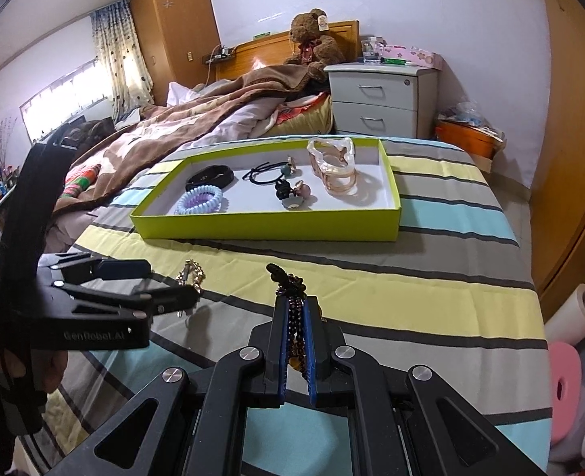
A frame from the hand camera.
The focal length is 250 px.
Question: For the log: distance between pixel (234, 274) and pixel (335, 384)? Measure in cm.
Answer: ~14.6 cm

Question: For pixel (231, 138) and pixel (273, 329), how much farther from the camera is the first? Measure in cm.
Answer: ~63.4 cm

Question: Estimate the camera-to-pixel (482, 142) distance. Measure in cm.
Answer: ~80.0 cm

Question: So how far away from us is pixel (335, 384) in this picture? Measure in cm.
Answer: ~6.5 cm

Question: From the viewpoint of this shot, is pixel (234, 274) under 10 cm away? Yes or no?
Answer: no

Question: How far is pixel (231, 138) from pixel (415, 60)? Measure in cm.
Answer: ~91.0 cm

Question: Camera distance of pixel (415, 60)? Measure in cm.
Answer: ~82.0 cm

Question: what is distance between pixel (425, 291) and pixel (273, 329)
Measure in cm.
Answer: ~12.0 cm

